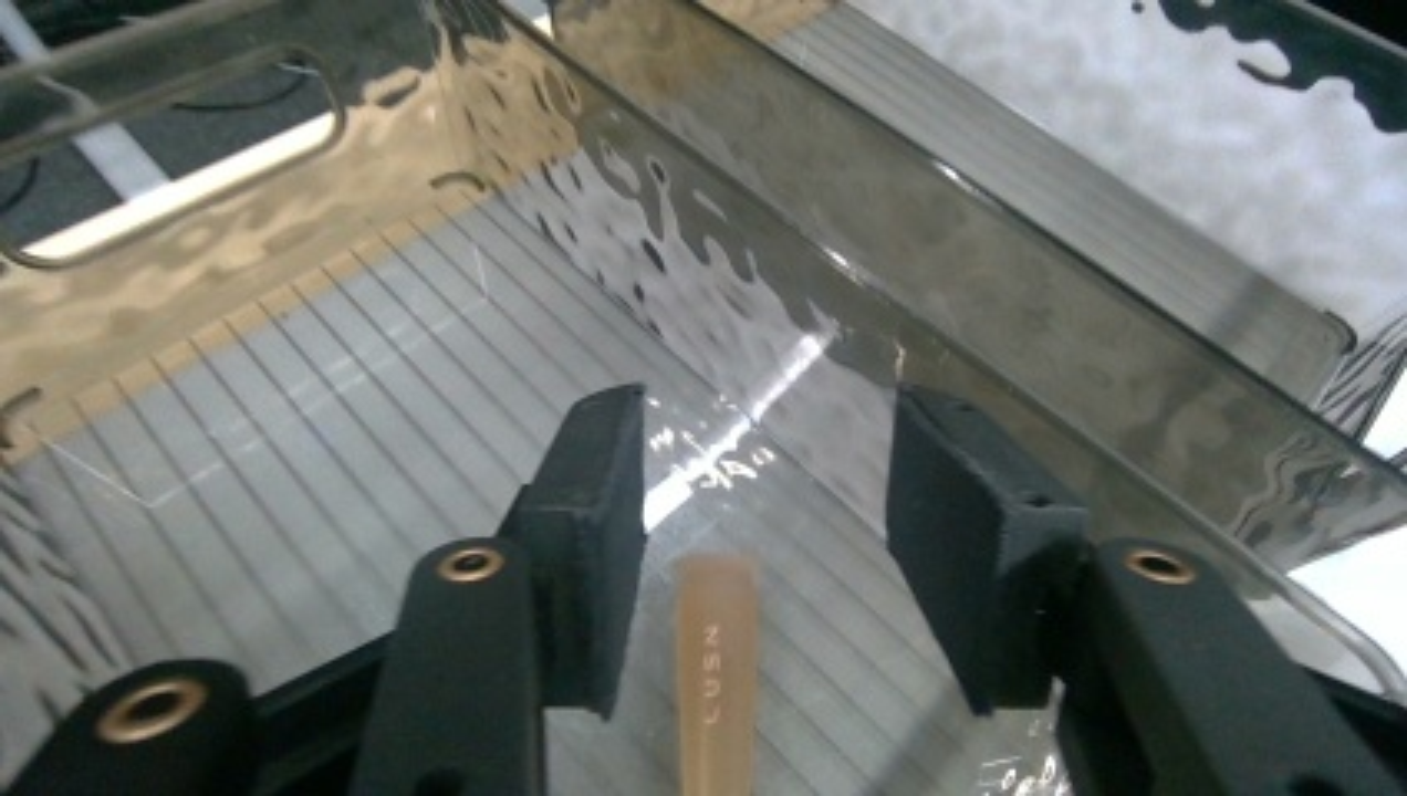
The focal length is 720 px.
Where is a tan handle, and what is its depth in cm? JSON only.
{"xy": [715, 621], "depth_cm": 17.5}
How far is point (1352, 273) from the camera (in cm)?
24.1
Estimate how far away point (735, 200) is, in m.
0.153
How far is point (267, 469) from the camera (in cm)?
18.8
